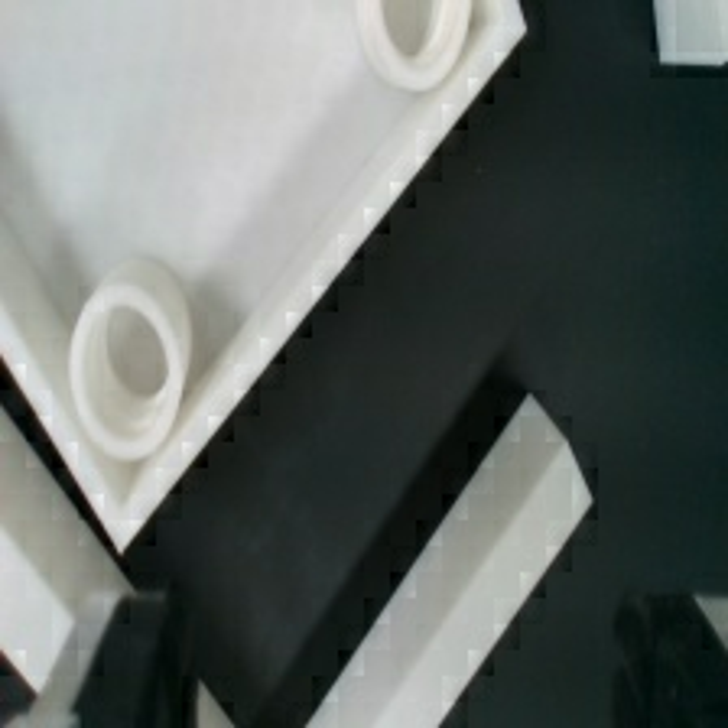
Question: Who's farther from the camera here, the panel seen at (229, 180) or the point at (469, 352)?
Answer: The point at (469, 352) is farther.

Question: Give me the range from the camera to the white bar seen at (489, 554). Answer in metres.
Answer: 0.196 m from the camera.

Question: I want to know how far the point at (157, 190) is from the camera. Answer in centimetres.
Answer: That's 17.5 cm.

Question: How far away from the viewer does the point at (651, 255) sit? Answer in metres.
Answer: I'd estimate 0.221 m.

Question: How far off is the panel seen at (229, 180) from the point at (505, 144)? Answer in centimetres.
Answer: ~10.4 cm

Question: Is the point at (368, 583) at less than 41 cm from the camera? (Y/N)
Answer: Y

